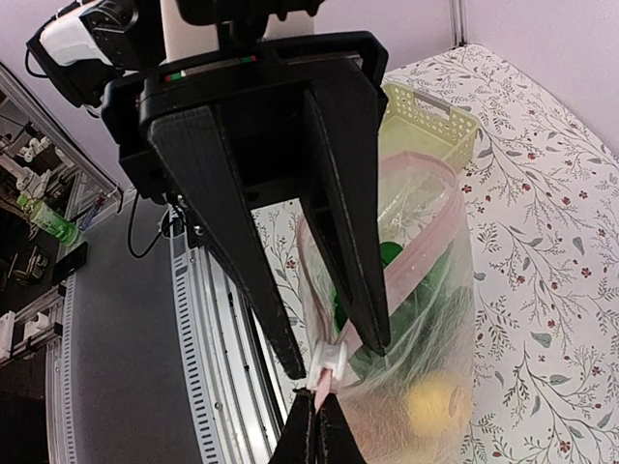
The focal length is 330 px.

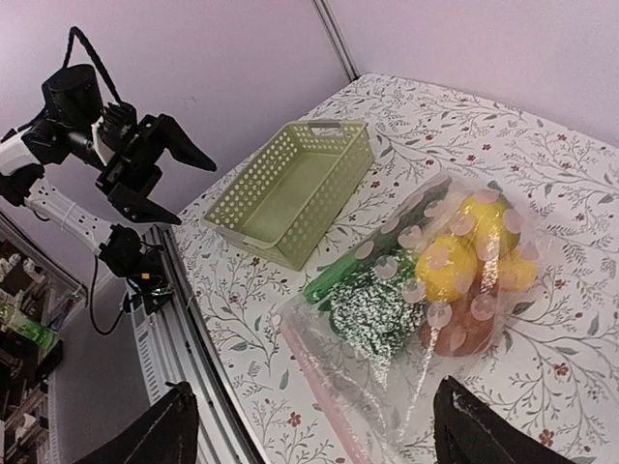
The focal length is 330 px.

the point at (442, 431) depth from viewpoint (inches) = 3.3
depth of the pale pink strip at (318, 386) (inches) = 14.8
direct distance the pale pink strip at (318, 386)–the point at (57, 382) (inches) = 28.2
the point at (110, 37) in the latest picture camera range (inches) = 22.2
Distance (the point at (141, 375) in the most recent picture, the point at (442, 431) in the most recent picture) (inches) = 22.9
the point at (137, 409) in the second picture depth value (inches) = 18.1
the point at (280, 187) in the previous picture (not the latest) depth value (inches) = 5.3
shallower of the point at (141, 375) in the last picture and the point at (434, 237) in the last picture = point at (434, 237) in the last picture
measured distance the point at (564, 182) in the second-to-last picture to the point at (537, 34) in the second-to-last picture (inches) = 13.0
